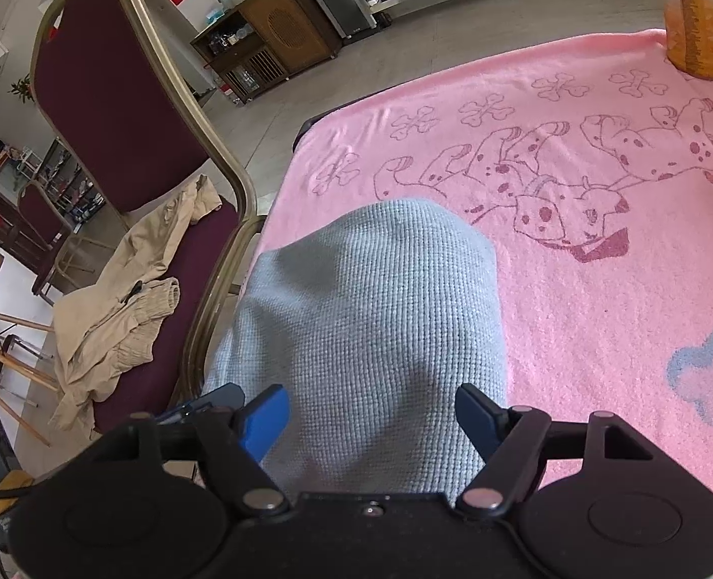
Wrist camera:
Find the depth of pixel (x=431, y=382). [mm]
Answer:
I'd say 178 millimetres.
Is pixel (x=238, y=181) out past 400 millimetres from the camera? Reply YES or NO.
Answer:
YES
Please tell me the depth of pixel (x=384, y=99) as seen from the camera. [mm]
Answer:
505 millimetres or so.
